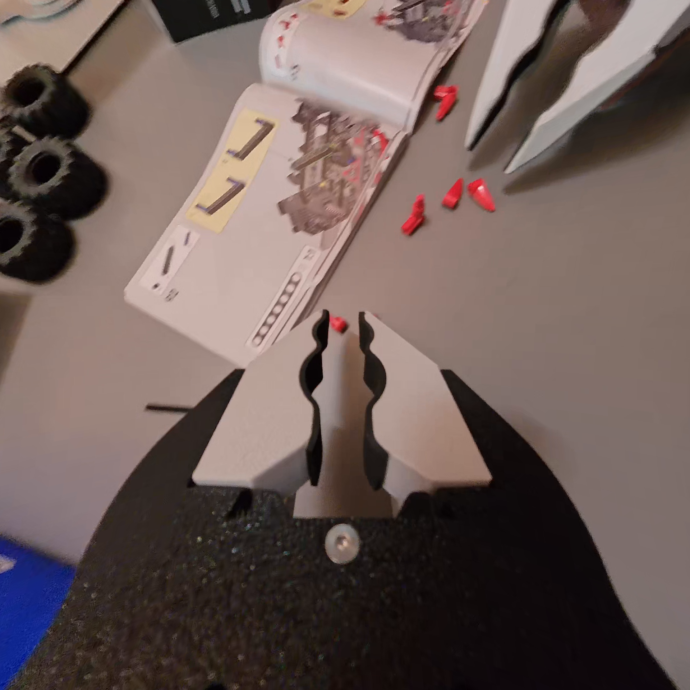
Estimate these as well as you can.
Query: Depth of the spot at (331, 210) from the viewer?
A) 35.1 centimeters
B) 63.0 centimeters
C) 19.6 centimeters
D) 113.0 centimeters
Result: C
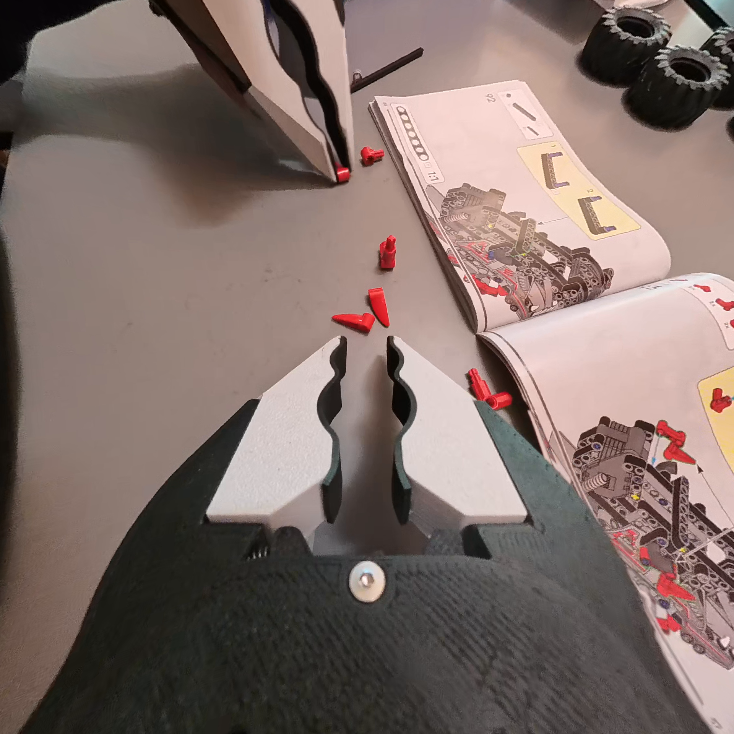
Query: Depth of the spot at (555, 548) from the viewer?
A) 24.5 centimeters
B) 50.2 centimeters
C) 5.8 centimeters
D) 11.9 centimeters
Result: C
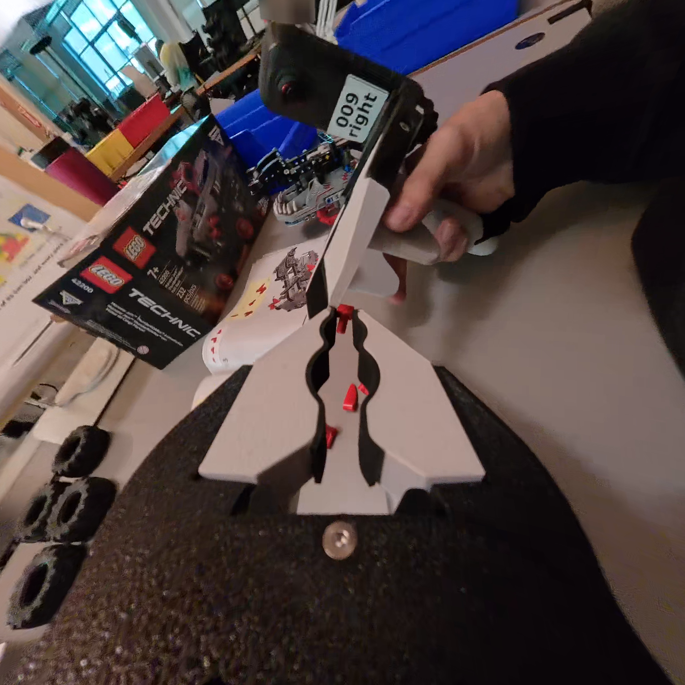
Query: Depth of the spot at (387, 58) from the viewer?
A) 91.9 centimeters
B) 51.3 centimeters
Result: B
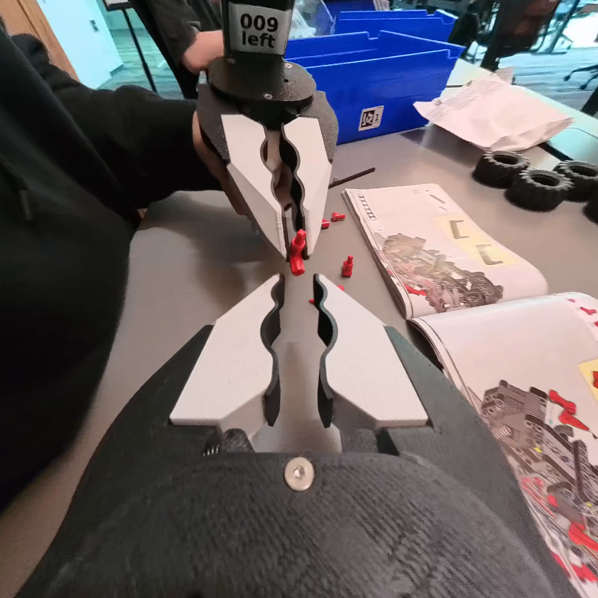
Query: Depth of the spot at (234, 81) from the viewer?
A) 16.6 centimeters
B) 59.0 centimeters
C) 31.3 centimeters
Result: A
